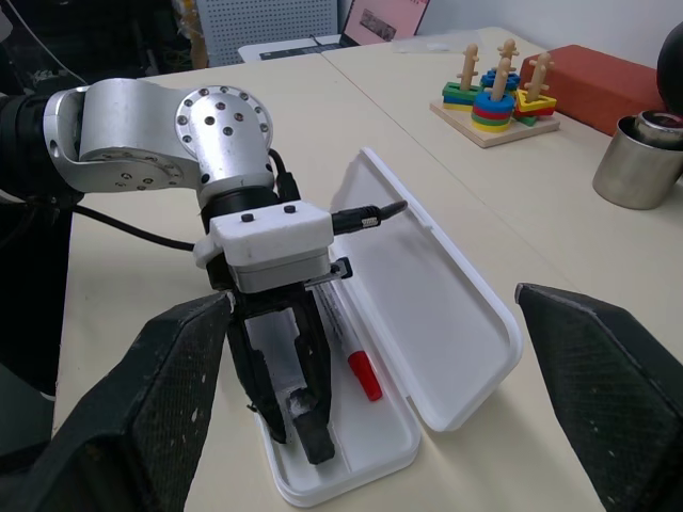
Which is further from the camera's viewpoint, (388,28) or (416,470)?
(388,28)

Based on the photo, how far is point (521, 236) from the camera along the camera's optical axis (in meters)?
0.424

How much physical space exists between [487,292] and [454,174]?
32.2cm

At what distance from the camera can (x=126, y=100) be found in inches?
9.25

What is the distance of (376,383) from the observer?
281 mm

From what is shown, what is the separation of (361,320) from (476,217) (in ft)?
0.664

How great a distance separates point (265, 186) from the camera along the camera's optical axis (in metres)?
0.247

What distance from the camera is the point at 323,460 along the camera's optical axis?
0.240m

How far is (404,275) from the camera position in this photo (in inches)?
11.10

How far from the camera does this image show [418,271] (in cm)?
26.8

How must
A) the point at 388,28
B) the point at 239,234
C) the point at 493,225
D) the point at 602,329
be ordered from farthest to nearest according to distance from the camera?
the point at 388,28 > the point at 493,225 > the point at 239,234 > the point at 602,329

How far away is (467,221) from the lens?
1.446 feet

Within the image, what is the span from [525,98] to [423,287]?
0.424 meters

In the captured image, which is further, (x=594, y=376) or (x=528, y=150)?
(x=528, y=150)

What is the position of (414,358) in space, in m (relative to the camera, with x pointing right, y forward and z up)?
(0.052, 0.277, -0.067)

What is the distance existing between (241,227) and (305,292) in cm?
5.8

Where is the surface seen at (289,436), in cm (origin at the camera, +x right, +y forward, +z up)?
(-2.9, 26.4, -11.4)

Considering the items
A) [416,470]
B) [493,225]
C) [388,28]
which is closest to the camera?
[416,470]

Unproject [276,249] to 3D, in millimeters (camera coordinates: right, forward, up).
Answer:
(-27, 195, 4)

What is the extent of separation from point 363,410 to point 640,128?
40.1 centimetres

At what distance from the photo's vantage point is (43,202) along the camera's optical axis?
27.5 centimetres

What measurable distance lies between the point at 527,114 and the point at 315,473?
1.719ft
